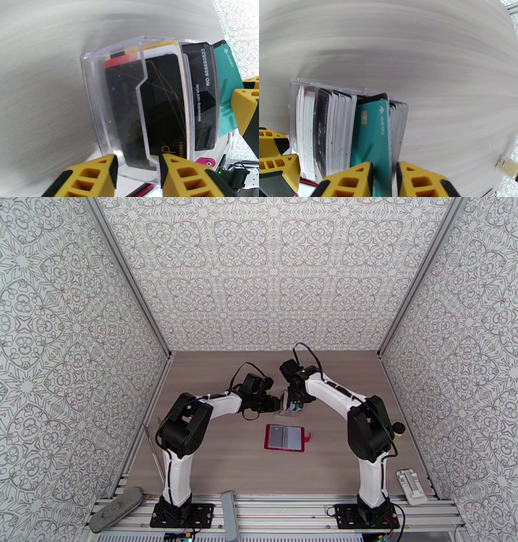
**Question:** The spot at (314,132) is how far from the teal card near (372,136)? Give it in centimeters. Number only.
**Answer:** 5.3

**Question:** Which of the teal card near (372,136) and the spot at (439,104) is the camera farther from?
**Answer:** spot at (439,104)

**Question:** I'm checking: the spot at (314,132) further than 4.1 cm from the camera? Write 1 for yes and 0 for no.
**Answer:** 1

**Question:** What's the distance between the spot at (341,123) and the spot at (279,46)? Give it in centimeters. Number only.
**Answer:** 15.4

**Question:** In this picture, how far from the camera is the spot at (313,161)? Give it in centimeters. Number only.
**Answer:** 10.0

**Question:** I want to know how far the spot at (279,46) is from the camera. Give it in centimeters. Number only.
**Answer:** 12.9

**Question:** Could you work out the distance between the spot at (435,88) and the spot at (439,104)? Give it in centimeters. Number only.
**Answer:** 2.3

